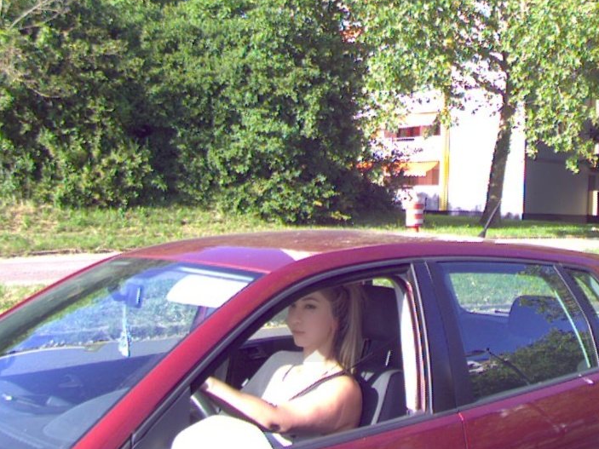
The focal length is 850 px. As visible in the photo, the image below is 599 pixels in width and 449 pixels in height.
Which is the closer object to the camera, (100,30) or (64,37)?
(64,37)

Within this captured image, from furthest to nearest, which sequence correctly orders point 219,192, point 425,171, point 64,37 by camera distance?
point 425,171
point 219,192
point 64,37

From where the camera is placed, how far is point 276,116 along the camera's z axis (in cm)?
2277

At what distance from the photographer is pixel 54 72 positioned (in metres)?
19.4

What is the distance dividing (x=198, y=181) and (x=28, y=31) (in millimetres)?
5366

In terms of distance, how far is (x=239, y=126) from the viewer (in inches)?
893

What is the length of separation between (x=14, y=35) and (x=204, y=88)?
517 centimetres

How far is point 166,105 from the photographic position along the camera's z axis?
22.2 m

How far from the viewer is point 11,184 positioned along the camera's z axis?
19385 millimetres

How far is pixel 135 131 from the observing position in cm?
2530

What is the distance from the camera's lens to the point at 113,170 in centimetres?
2081

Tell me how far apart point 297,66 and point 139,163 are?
480cm

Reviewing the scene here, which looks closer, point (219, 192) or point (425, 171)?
point (219, 192)

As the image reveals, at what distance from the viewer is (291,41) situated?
23108mm

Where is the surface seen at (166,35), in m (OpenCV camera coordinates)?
(-3.59, -4.93, 23.03)

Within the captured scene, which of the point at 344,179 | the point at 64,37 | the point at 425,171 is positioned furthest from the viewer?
the point at 425,171

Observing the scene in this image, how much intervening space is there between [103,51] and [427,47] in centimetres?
803

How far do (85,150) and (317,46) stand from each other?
6885mm

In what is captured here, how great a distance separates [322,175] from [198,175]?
327 centimetres

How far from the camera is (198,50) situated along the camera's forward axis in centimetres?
2305

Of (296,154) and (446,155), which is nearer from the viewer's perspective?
(296,154)

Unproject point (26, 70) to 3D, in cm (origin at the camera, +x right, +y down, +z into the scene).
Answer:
(-577, -317, 1827)

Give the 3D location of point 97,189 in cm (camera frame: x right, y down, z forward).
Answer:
(-480, -81, 2040)
